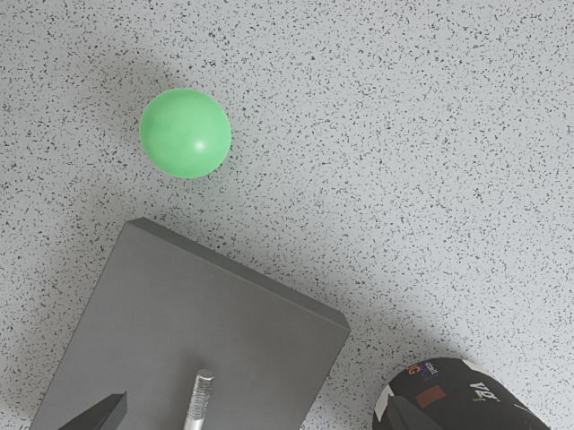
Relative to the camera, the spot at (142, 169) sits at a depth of 19 cm.
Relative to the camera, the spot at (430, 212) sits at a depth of 19 cm.
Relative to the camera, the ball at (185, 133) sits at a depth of 15 cm.
